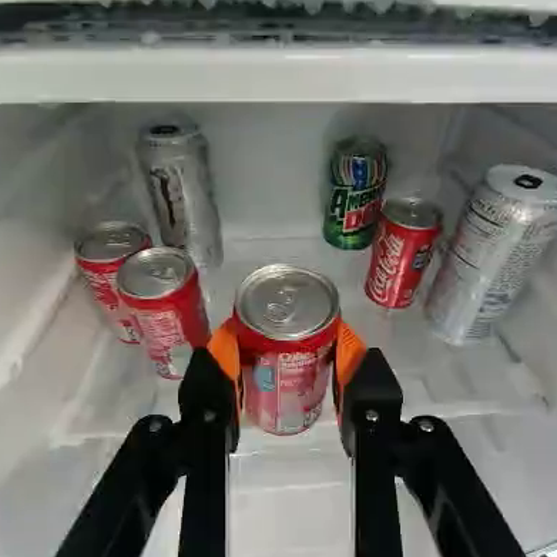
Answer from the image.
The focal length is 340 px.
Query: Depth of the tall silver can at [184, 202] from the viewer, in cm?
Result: approx. 32.5 cm
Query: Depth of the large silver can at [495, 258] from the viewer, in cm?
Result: approx. 26.2 cm
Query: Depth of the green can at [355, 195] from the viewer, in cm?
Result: approx. 38.8 cm
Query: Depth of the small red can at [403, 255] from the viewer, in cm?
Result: approx. 33.0 cm
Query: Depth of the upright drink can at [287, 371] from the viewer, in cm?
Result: approx. 18.8 cm
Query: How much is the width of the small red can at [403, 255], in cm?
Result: approx. 5.7 cm
